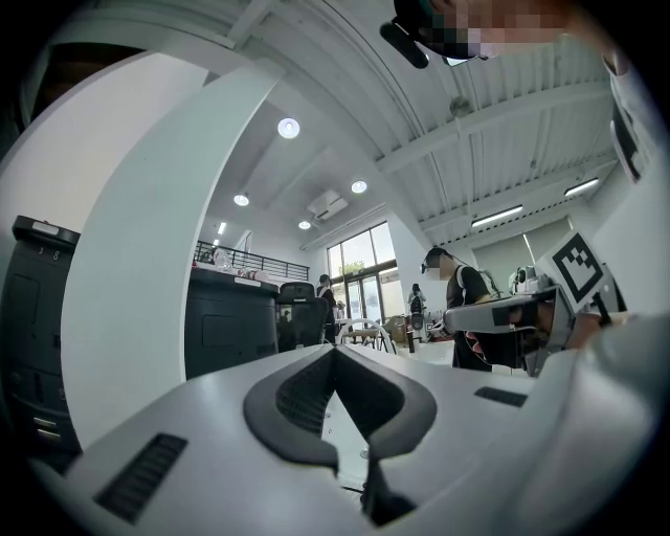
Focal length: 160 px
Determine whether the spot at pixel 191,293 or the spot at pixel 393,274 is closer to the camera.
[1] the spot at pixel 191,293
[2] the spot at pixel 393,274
1
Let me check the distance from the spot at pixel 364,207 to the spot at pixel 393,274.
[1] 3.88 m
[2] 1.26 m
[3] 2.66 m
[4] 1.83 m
3
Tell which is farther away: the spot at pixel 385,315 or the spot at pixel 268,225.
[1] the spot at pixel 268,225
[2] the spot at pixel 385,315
1
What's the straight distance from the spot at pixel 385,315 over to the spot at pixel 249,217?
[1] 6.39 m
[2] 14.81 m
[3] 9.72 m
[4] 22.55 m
1
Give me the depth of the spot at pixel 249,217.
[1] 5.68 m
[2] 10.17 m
1
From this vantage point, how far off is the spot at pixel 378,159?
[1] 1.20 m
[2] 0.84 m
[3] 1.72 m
3
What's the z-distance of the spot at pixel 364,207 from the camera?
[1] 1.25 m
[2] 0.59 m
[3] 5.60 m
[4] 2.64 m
3
